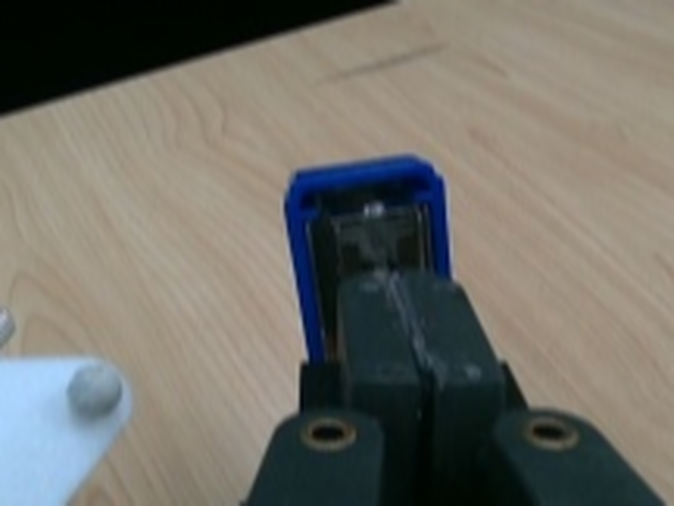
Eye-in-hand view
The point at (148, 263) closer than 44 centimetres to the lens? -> Yes.
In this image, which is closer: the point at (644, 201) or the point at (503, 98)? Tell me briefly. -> The point at (644, 201), it seems.
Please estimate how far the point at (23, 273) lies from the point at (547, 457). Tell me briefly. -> About 26.6 centimetres apart.
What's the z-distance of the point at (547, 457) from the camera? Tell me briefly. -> Close to 6.6 centimetres.
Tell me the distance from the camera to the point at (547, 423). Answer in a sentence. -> The point at (547, 423) sits about 7.2 centimetres away.
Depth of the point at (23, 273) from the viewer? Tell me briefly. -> Roughly 28.5 centimetres.
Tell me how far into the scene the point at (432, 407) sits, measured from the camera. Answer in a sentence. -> That's 7.6 centimetres.
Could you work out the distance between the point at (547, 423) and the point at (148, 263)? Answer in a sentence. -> The distance is about 23.6 centimetres.
